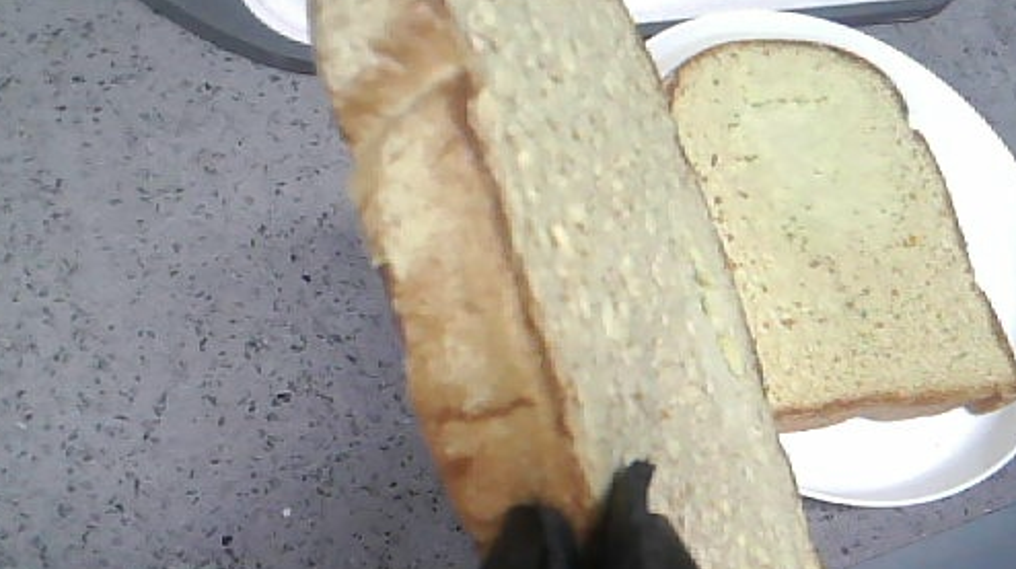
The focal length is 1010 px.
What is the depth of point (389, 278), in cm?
12.0
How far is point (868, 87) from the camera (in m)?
0.354
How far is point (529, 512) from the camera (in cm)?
11.8
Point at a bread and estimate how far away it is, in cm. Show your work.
Position in the image: (873, 323)
Opposite edges: (779, 41), (905, 415)
Apparent size = sqrt((905 - 779)^2 + (415 - 41)^2) = 395 px
Physical size ≈ 13.5 cm
Depth = focal length * physical size / apparent size = 1010 * 13.5 / 395 = 34.5 cm
